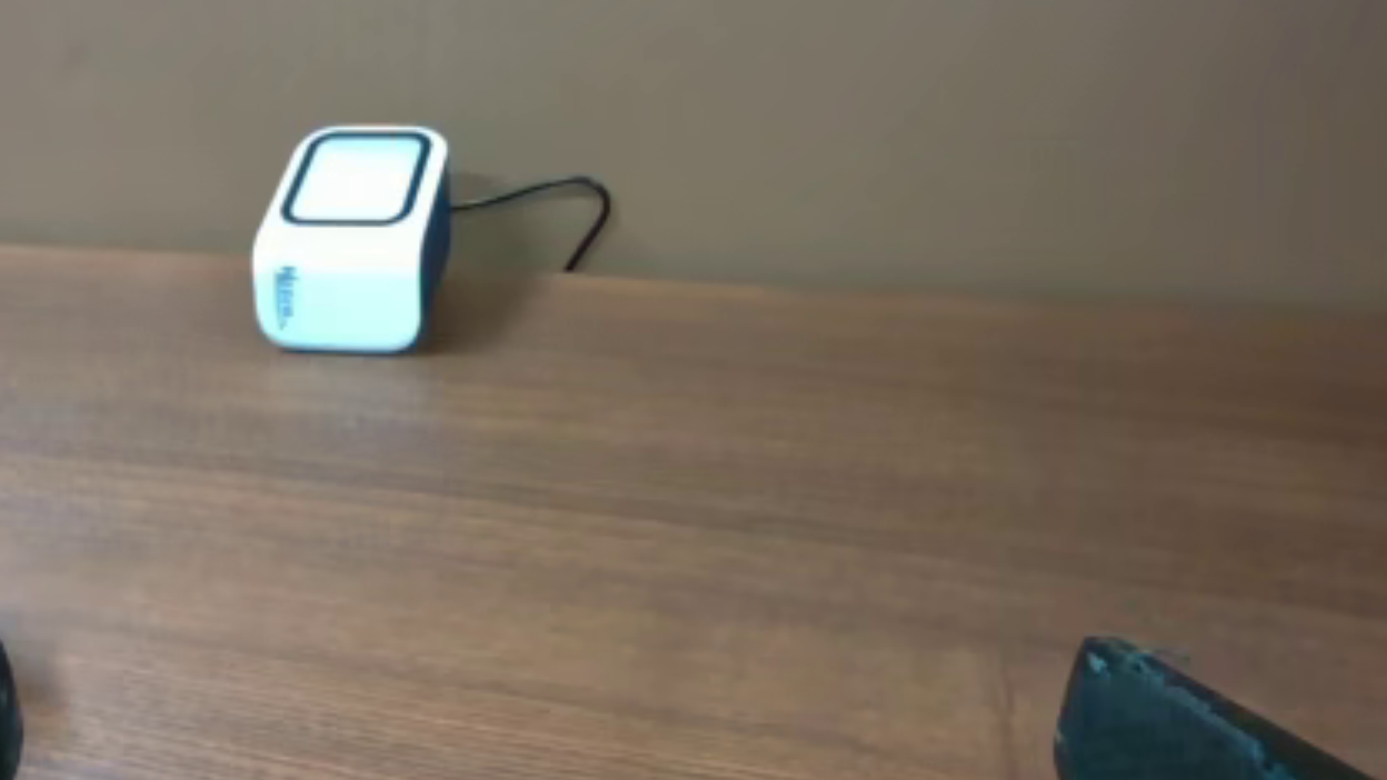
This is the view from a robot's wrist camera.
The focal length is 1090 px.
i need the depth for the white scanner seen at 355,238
55.4 cm
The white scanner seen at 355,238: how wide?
10.0 cm
